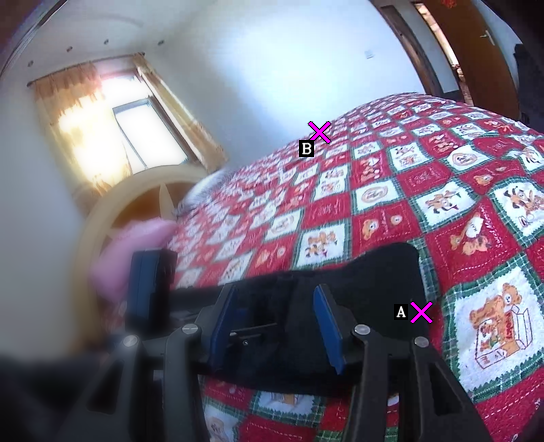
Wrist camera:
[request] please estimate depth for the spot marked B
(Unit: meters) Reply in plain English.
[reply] It's 1.181 m away.
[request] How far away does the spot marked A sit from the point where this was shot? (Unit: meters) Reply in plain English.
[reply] Close to 0.117 m.
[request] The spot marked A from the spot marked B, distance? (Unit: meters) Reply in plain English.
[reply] Just about 1.284 m.
